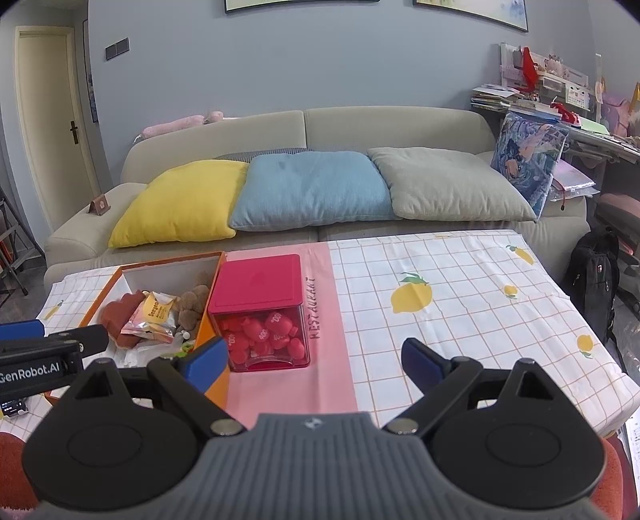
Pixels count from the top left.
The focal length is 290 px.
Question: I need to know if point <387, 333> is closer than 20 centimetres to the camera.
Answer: No.

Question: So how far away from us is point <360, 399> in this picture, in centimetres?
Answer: 35.6 centimetres.

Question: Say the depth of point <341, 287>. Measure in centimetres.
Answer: 55.8 centimetres.

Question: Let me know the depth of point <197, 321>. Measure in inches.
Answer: 14.9 inches.

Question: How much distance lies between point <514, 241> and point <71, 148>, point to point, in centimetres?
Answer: 337.7 centimetres.

